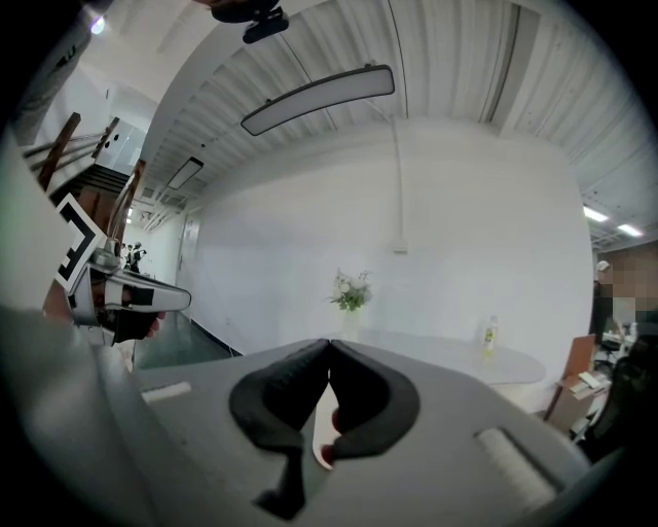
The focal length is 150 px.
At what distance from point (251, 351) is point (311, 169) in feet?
6.308

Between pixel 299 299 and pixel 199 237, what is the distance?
2.223 m

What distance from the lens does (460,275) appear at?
817 millimetres

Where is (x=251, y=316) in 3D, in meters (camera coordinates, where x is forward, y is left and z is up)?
(1.433, 0.802, -0.529)

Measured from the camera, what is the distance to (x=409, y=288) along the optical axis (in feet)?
3.067

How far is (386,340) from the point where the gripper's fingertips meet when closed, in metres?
1.029

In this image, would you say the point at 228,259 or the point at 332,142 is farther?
the point at 228,259

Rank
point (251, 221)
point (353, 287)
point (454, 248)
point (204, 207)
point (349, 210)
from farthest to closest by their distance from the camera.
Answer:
1. point (204, 207)
2. point (251, 221)
3. point (349, 210)
4. point (454, 248)
5. point (353, 287)

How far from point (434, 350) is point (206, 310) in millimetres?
2634

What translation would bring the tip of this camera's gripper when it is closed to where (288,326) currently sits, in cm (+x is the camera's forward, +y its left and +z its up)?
(114.1, 35.2, -47.9)

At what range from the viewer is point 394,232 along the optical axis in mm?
1010

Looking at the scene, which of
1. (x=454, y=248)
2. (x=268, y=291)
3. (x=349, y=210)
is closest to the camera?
(x=454, y=248)

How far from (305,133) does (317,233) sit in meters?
1.208

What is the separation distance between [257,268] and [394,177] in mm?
1452

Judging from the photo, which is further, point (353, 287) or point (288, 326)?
point (288, 326)

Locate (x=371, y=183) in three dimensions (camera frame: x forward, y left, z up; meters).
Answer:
(1.108, -0.318, 0.624)

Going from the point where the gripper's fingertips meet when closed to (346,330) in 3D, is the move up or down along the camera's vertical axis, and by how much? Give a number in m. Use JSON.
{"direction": "down", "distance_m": 0.225}

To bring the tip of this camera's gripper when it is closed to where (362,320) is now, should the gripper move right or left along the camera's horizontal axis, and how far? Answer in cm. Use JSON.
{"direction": "right", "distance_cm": 22.5}

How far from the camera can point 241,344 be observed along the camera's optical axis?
146.4 centimetres

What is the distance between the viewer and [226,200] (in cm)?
188.0

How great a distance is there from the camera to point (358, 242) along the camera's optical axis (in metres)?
1.100

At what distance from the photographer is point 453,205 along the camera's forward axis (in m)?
0.864

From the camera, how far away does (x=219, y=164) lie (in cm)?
183.2

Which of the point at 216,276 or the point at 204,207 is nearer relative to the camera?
the point at 216,276

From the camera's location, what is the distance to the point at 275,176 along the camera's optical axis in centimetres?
153.1

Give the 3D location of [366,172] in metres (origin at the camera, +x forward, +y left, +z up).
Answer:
(1.135, -0.289, 0.741)

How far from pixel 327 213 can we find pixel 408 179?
679 mm
